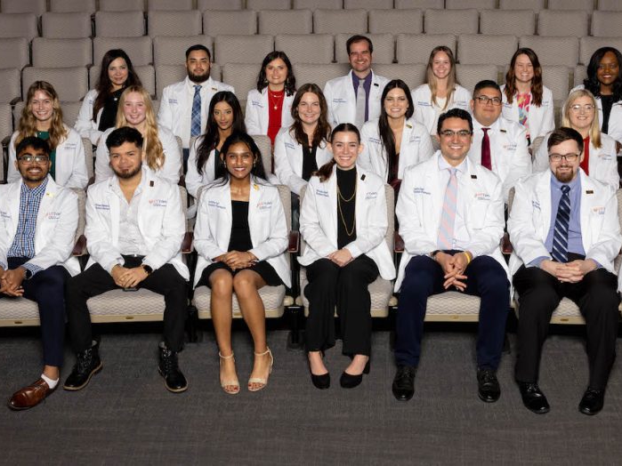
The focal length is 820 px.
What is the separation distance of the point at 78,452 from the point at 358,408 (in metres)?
1.06

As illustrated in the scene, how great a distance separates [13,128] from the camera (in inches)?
200

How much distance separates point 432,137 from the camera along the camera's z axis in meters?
4.62

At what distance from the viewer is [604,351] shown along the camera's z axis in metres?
3.21

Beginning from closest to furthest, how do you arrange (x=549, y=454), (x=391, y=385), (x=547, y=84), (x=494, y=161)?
(x=549, y=454)
(x=391, y=385)
(x=494, y=161)
(x=547, y=84)

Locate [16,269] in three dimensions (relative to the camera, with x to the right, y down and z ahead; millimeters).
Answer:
(-1246, 156, 3516)

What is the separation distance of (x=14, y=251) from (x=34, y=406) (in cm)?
77

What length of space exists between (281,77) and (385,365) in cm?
199

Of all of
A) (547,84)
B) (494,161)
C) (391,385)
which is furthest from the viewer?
(547,84)

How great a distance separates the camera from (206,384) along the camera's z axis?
11.4 feet

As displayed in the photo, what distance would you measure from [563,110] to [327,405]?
2.04 m

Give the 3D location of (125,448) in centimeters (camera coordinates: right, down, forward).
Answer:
(-67, 78, 299)

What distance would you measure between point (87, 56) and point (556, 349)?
3829 millimetres

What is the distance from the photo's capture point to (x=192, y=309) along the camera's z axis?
3632mm

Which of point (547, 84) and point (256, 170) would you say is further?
point (547, 84)

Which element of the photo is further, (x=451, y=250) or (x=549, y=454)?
(x=451, y=250)

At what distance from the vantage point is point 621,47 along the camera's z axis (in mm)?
5542

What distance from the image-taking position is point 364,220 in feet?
12.3

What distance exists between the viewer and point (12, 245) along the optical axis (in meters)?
3.75

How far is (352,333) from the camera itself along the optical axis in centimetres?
343

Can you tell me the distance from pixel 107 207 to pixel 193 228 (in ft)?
1.85

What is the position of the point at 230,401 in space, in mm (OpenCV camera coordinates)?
(-325, 686, 3338)

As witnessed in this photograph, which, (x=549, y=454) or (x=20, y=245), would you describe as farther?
(x=20, y=245)
